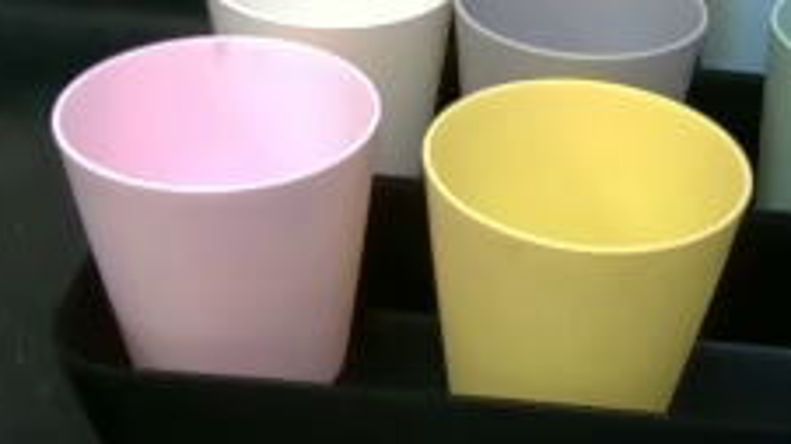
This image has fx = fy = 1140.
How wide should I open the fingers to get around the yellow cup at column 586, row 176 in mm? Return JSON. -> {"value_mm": 63}
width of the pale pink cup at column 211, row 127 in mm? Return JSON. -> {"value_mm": 65}
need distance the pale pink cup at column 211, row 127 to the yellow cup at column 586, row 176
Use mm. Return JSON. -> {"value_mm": 99}
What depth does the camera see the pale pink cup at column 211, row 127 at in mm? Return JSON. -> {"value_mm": 297}
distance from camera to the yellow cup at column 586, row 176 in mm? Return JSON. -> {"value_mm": 294}
